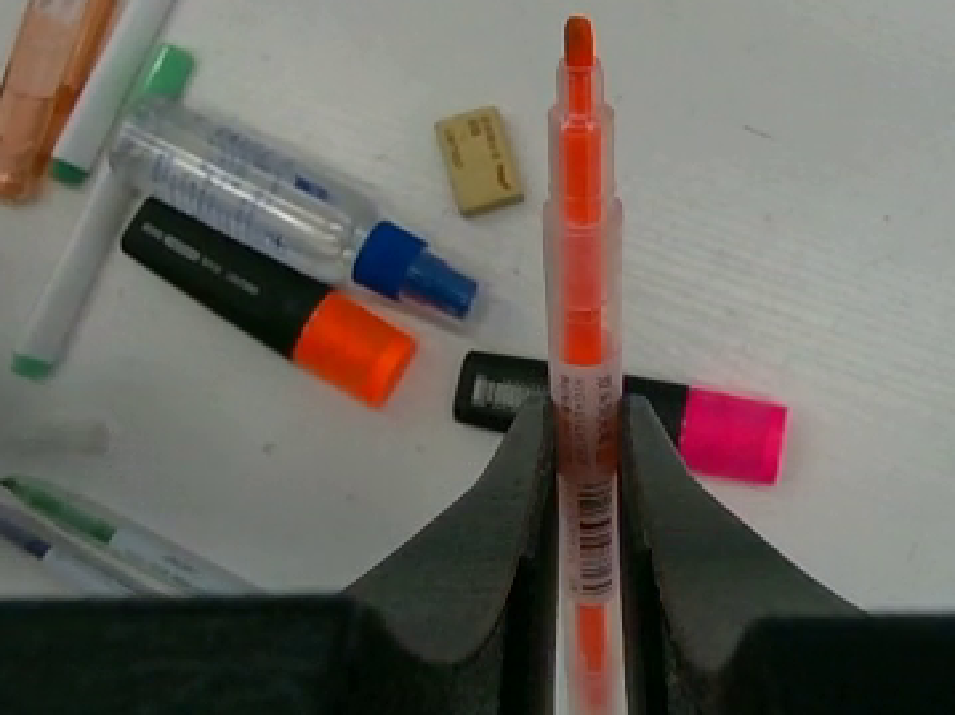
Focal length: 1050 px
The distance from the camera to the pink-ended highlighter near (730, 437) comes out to 0.32 m.
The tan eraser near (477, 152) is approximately 0.02 m in width.
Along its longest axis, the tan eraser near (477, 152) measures 0.03 m.
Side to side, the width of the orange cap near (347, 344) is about 0.04 m.
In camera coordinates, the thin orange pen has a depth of 0.12 m.
